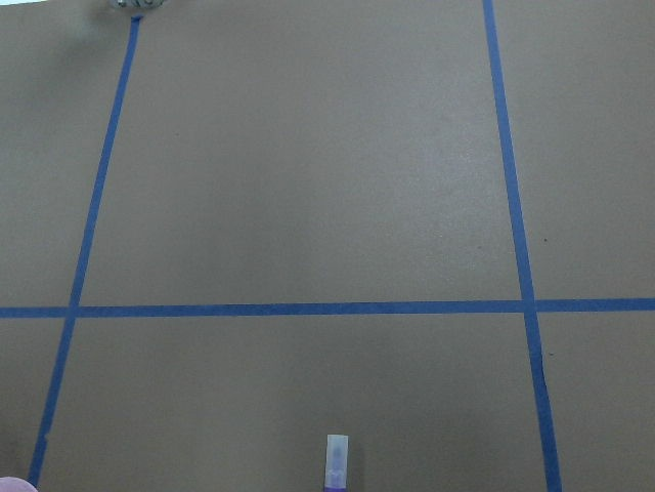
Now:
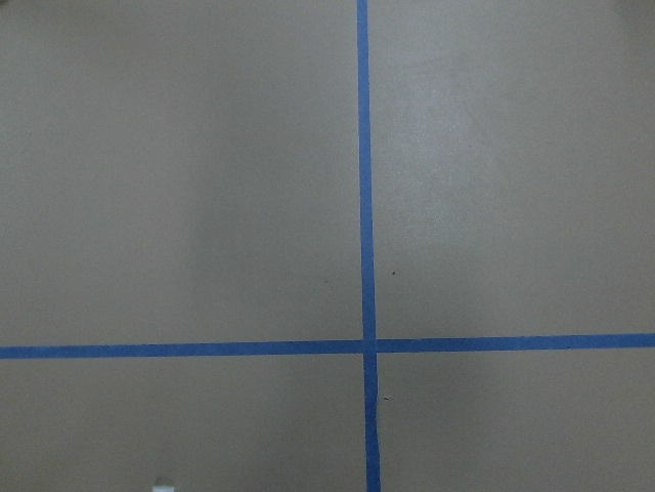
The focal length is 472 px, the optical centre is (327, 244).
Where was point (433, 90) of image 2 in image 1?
[564, 82]
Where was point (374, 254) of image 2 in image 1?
[524, 224]
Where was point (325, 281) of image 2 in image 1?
[480, 248]
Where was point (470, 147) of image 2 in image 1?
[605, 130]
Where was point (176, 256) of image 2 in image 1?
[333, 226]
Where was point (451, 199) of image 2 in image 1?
[593, 175]
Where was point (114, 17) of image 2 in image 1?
[258, 24]
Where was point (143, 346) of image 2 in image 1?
[308, 307]
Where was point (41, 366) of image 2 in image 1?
[209, 324]
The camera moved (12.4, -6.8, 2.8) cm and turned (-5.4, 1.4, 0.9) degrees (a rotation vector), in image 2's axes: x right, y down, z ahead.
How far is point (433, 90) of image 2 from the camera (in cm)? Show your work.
Same point in image 1: (564, 82)
Lens distortion: small
Corrected for the turn = (564, 82) rotated by (5.4, -1.4, -0.9) degrees = (555, 29)
Shift in x = 555 − 433 = 122 px
Pixels from centre = 555 − 327 = 228 px
Depth = (focal length × move right − pixels from centre × move ahead) / shift = (472 × 12.4 − 228 × 2.8) / 122 = (5852.8 − 638.4) / 122 = 5214.4 / 122 = 42.7 cm
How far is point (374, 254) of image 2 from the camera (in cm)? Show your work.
Same point in image 1: (524, 224)
Lens distortion: small
Corrected for the turn = (524, 224) rotated by (5.4, -1.4, -0.9) degrees = (512, 177)
Shift in x = 512 − 374 = 138 px
Pixels from centre = 512 − 327 = 185 px
Depth = (focal length × move right − pixels from centre × move ahead) / shift = (472 × 12.4 − 185 × 2.8) / 138 = (5852.8 − 518) / 138 = 5334.8 / 138 = 38.7 cm
